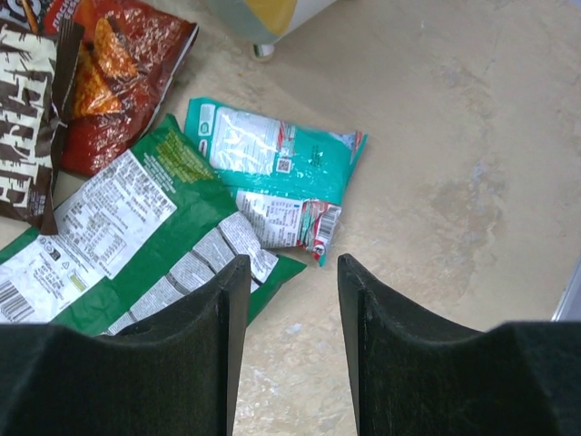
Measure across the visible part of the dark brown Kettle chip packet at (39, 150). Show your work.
Actual span ≈ 15.2 cm
Endpoints: (38, 228), (41, 36)
Span in pixels = √((41 - 38)² + (228 - 36)²) = 192 px
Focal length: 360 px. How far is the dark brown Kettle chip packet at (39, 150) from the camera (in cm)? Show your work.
Distance from the camera = focal length × actual span / span in pixels = 360 × 15.2 / 192 = 28.5 cm
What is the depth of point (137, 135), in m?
0.32
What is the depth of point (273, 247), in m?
0.32
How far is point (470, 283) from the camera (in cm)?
37.6
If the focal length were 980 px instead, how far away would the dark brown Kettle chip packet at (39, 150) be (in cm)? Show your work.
Distance from the camera = focal length × actual span / span in pixels = 980 × 15.2 / 192 = 77.6 cm
